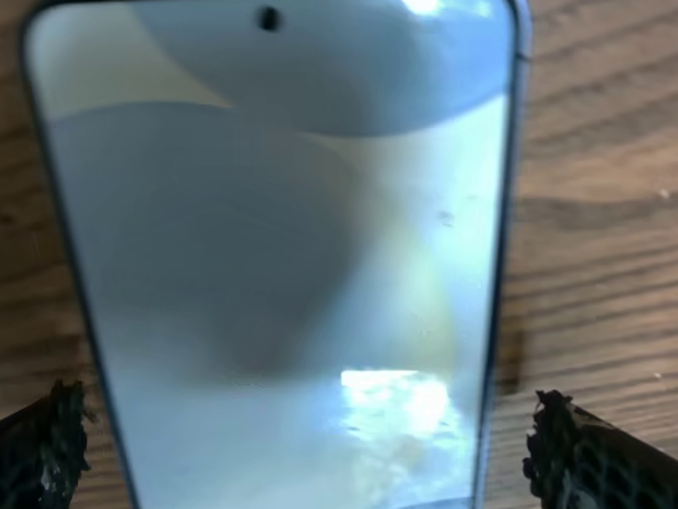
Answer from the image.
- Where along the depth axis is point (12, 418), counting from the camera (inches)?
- From where the picture was taken, point (12, 418) is about 3.0 inches away.
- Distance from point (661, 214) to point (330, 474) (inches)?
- As the crow flies, point (330, 474) to point (661, 214) is 3.4 inches.
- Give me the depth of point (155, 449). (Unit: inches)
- The z-distance from the camera to point (155, 449) is 4.1 inches.
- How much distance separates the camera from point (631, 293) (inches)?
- The estimated depth of point (631, 293) from the camera is 3.9 inches.
